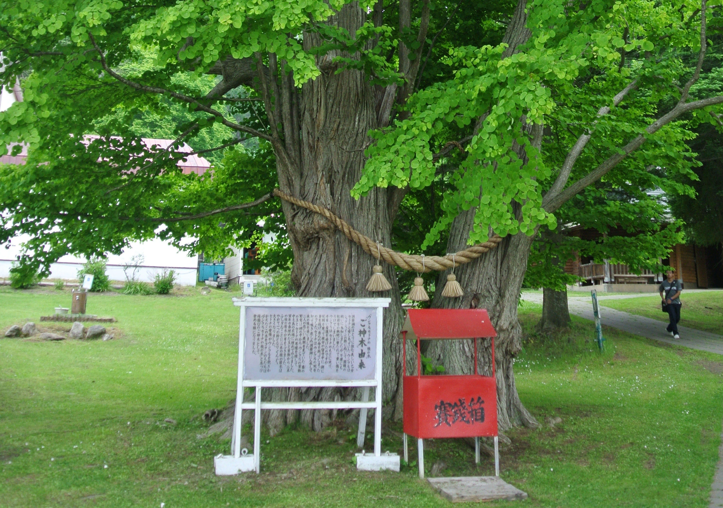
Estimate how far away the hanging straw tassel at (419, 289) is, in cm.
677.7
